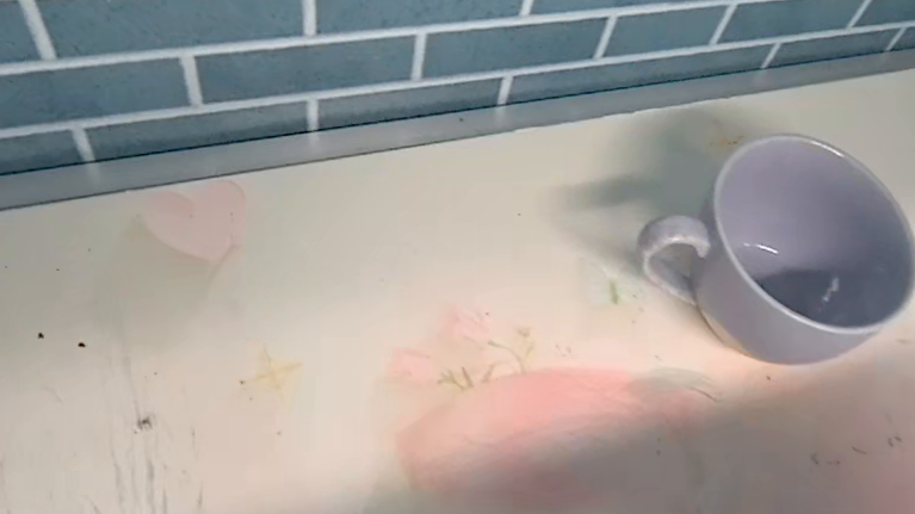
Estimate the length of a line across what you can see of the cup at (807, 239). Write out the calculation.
True size: about 12.5 cm
Opposite edges: (709, 323), (878, 181)
Apparent size = sqrt((878 - 709)^2 + (323 - 181)^2) = 221 px
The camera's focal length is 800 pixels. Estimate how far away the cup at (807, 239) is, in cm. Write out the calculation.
Depth = focal length * true size / apparent size = 800 * 12.5 / 221 = 45.2 cm
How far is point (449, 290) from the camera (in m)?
0.453
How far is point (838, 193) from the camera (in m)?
0.465
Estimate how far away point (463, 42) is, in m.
0.478
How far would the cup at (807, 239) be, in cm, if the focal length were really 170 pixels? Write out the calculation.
Depth = focal length * true size / apparent size = 170 * 12.5 / 221 = 9.6 cm
